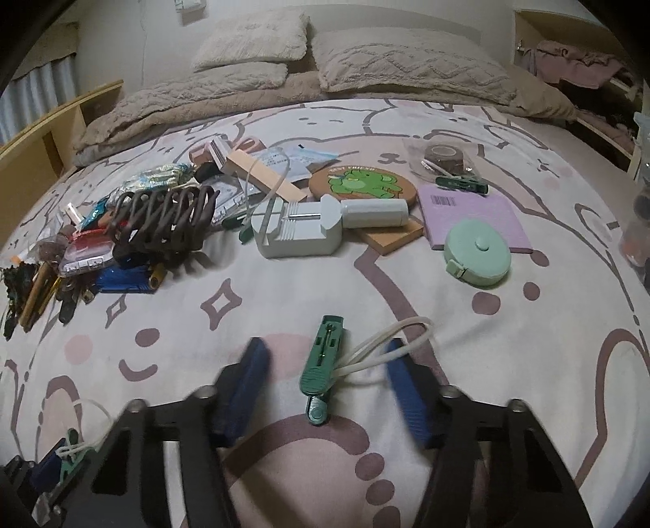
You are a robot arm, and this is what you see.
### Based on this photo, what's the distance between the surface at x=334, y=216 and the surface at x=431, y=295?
7.9 centimeters

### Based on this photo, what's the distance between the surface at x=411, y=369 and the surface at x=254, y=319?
8.5 centimeters

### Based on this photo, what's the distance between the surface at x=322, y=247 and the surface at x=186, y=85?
77.8 centimeters

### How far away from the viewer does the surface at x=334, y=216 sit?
16.2 centimeters

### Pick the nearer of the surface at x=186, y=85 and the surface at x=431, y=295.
The surface at x=431, y=295

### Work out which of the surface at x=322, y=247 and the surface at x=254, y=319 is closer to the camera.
The surface at x=254, y=319

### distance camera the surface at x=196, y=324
13.2 centimeters

